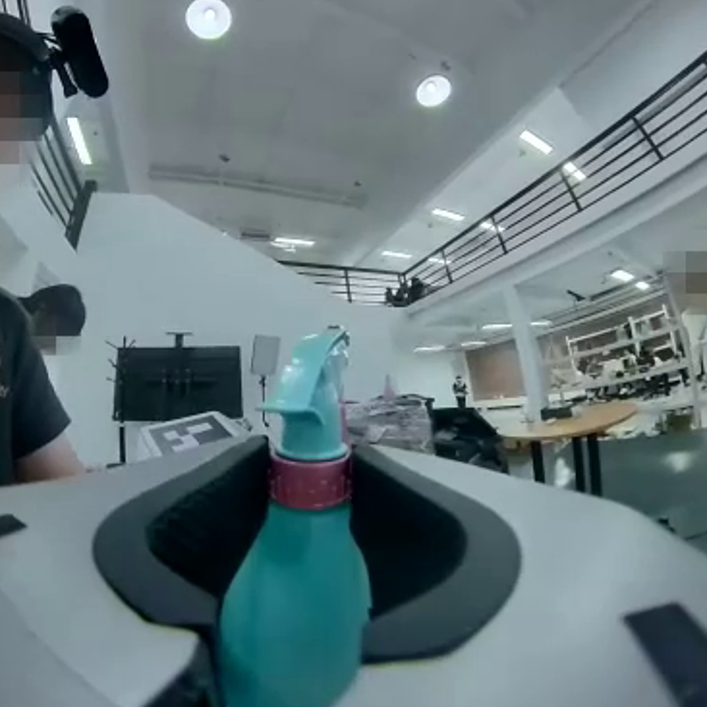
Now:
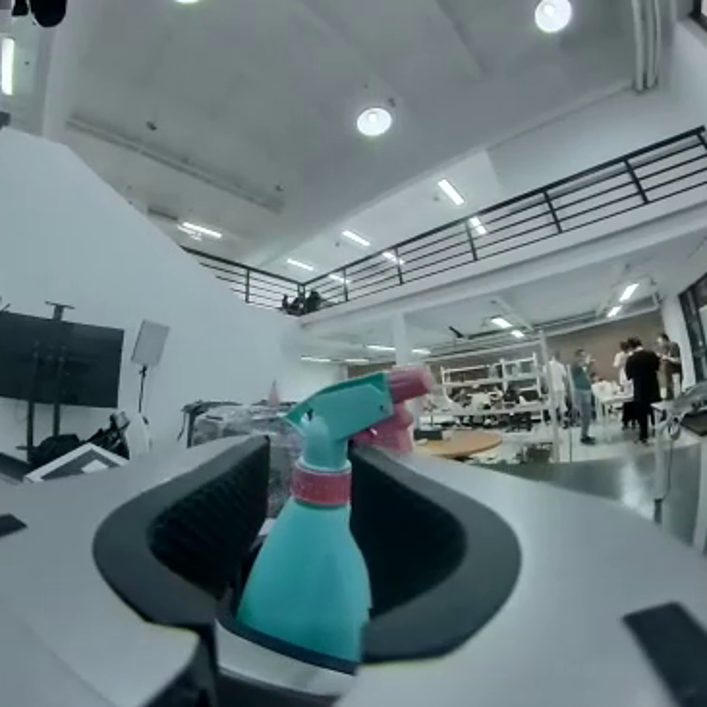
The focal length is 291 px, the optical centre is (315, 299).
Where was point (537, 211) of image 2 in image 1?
[632, 141]
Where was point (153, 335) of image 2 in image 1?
[266, 347]
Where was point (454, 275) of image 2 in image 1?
[560, 232]
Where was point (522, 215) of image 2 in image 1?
[617, 149]
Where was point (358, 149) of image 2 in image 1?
[425, 124]
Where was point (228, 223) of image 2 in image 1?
[318, 229]
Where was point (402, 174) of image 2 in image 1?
[479, 137]
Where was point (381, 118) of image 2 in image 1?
[440, 86]
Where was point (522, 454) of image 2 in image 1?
[661, 424]
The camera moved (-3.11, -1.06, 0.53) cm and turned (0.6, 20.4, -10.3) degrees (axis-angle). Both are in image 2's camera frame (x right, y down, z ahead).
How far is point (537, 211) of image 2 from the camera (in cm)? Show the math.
Match in image 1: (632, 141)
Lens distortion: too large to triangulate
Depth by eye: about 324.1 cm
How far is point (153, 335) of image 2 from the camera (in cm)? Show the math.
Match in image 1: (266, 347)
Lens distortion: too large to triangulate
Depth by eye: about 237.8 cm
